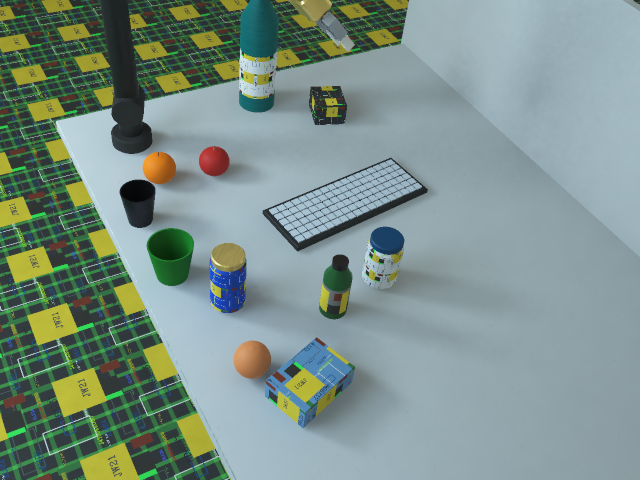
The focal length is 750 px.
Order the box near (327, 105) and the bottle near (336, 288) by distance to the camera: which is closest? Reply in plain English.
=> The bottle is in front.
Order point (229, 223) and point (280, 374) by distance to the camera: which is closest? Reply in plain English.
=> Point (280, 374) is in front.
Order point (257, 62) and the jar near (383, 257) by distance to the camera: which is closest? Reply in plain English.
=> The jar near (383, 257) is in front.
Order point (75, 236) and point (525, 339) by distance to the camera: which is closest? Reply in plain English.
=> Point (525, 339) is in front.
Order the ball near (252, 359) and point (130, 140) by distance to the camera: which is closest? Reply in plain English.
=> The ball near (252, 359) is in front.
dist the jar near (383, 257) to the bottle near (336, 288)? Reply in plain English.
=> Best guess: 0.12 m.
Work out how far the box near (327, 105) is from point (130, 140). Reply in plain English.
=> About 0.47 m, straight-line.
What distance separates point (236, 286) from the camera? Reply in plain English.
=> 1.35 m from the camera.
